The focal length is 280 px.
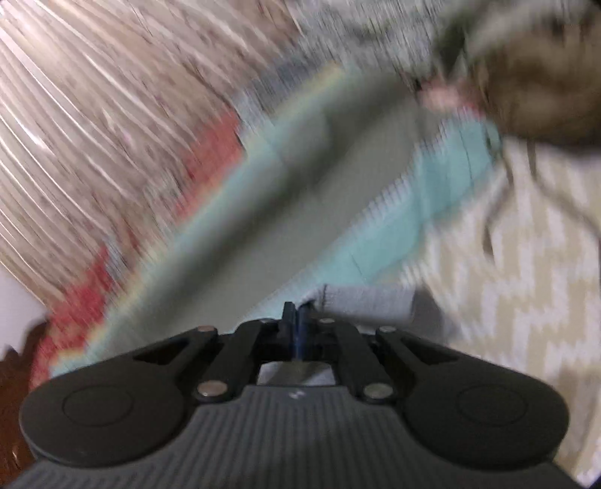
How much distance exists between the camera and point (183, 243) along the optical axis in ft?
1.52

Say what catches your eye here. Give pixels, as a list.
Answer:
- pants (367, 300)

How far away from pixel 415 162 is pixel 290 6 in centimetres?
96.8

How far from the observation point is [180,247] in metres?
0.47

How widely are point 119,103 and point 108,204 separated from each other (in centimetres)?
43.9

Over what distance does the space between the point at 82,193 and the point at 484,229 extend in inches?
53.34

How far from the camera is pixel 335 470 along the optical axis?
0.110 feet

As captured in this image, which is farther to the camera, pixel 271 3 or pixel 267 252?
pixel 271 3

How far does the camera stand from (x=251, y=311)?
35.6cm

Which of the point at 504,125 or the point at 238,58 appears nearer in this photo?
the point at 504,125

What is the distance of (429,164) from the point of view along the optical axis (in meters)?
0.27

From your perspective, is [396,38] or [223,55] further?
[223,55]

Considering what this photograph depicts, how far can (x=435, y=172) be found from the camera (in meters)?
0.26

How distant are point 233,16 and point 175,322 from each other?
1.07 meters

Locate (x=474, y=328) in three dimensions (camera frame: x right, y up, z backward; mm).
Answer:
(123, -60, -157)

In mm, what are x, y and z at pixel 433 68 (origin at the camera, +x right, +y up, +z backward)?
(209, 261, -326)

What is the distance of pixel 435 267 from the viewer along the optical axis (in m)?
0.21

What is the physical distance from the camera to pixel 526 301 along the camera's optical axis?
13.6 cm
